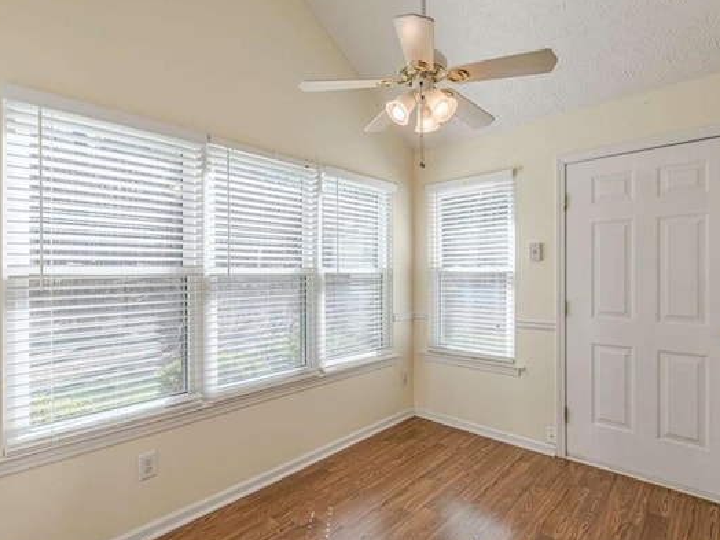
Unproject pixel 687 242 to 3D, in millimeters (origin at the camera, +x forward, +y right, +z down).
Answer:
(2339, 1971, -164)

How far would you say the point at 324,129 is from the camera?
2983mm

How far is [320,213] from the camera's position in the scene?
9.64 ft

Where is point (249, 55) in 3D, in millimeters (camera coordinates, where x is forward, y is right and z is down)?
(2543, -669, -1308)

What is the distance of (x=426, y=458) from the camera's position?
291 centimetres

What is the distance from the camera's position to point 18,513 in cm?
174

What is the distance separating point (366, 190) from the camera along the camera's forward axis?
3.33 metres

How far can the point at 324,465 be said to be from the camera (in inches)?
111

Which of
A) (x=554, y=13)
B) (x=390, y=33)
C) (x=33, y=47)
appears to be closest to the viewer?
(x=33, y=47)

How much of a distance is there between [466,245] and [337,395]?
1.61 metres

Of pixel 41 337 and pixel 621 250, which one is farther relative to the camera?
pixel 621 250

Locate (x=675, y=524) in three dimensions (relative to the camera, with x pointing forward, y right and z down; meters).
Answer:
(2.06, 1.69, 1.36)

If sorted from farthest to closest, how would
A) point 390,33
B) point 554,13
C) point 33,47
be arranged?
point 390,33 > point 554,13 > point 33,47

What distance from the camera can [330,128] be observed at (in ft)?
9.91

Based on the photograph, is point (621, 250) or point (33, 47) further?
point (621, 250)

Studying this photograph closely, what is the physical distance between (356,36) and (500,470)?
10.6ft

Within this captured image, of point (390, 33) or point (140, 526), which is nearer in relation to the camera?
point (140, 526)

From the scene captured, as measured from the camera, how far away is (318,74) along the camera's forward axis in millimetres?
2966

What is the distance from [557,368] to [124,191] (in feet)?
9.57

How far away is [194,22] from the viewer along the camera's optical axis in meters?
2.29

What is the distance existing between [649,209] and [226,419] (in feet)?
9.48

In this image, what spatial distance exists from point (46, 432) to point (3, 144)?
121cm

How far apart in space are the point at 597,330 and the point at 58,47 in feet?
11.0
